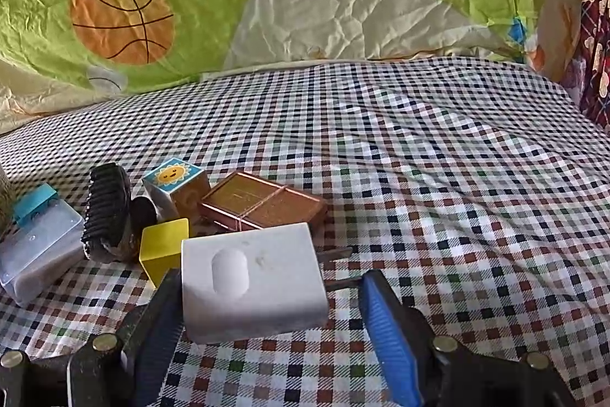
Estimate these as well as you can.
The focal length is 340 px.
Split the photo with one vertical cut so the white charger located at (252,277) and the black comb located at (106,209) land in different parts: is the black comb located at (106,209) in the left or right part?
left
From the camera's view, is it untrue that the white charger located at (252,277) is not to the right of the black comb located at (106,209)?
yes
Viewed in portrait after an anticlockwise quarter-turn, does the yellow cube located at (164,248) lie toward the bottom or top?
bottom
